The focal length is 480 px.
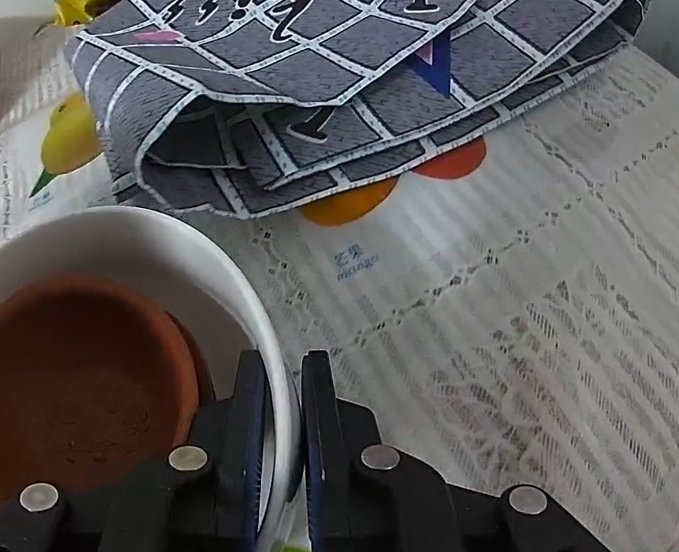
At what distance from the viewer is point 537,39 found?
0.577ft

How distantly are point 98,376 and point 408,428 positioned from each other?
9.4 centimetres

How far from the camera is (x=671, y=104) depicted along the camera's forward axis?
0.608ft

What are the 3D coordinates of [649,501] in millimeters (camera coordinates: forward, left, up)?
(116, -100, -72)

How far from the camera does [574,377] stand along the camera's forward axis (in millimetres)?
140

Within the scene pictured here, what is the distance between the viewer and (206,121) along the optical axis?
0.591ft

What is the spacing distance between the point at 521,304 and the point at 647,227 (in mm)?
66

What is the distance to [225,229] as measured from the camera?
0.185 m

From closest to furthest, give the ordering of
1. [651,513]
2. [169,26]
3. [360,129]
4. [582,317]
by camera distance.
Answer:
1. [651,513]
2. [582,317]
3. [360,129]
4. [169,26]

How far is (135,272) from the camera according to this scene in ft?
0.414

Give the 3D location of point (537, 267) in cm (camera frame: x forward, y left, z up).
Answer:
(16.1, -7.1, 0.2)

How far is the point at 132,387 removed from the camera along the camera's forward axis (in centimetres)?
12.0

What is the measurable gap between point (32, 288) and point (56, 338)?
0.053 ft

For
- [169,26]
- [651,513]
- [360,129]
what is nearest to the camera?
[651,513]

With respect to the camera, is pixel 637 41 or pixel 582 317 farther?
pixel 637 41

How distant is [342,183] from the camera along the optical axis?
0.571 feet

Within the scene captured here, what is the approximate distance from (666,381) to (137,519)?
6.24 inches

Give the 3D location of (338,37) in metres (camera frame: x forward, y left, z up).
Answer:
(0.199, -0.002, 0.108)

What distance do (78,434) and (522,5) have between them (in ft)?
0.796

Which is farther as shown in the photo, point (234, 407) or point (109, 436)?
point (109, 436)

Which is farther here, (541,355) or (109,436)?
(541,355)

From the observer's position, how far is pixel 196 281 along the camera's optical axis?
4.67 inches
